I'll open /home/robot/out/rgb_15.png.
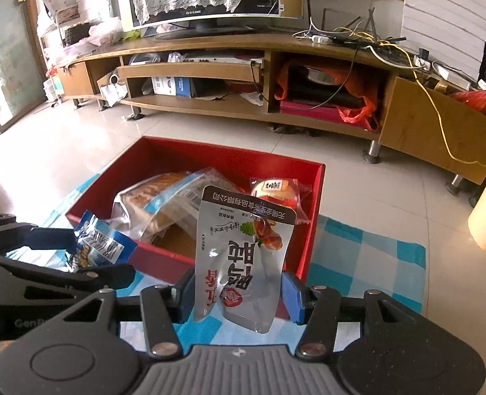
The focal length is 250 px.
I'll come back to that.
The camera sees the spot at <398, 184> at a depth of 763 millimetres.
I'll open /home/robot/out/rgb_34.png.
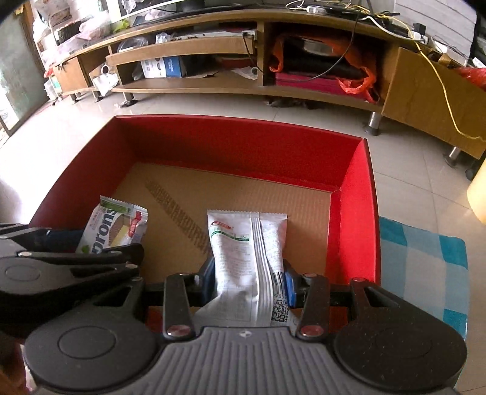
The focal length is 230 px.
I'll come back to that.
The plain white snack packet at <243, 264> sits 123 millimetres from the camera.
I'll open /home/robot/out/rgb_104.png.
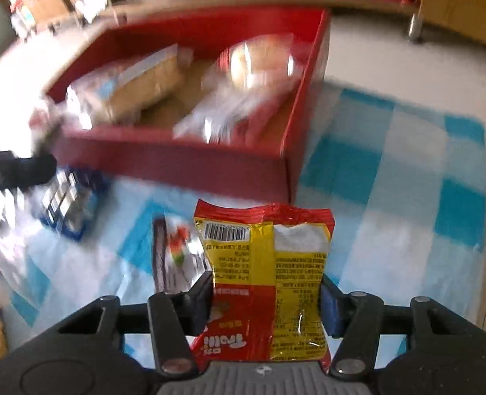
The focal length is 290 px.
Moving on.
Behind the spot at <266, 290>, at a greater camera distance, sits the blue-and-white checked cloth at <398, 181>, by 92 millimetres.
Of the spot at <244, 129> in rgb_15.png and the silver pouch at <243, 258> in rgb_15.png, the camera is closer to the silver pouch at <243, 258> in rgb_15.png.
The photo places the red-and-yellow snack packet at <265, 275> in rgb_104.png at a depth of 116 millimetres.
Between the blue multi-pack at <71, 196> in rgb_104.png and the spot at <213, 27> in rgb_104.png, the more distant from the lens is the spot at <213, 27> in rgb_104.png.
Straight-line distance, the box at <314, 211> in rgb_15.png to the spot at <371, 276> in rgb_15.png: 115 millimetres.
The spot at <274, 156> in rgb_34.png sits 215 millimetres from the camera.
